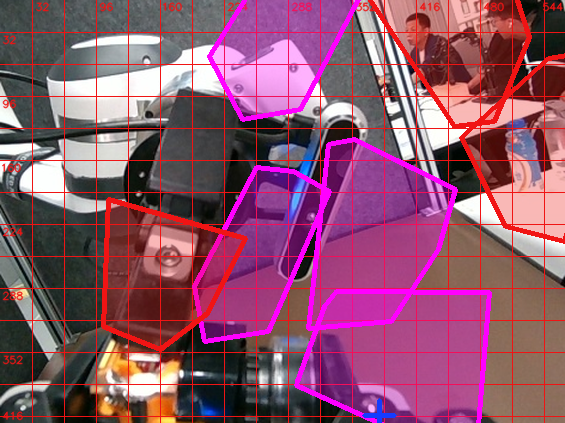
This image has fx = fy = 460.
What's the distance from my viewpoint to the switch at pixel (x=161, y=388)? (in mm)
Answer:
About 124 millimetres.
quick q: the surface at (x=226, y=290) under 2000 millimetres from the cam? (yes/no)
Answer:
Yes.
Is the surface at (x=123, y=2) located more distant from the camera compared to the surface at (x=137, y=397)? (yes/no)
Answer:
Yes.
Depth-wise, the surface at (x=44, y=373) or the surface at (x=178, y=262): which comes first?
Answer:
That's the surface at (x=178, y=262).
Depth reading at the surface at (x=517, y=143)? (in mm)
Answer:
1209 millimetres or so.
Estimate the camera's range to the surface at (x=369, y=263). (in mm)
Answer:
I'd say 1189 millimetres.
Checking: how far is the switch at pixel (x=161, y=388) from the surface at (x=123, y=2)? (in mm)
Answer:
Just about 1268 millimetres.
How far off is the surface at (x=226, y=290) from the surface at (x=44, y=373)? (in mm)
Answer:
It comes to 543 millimetres.
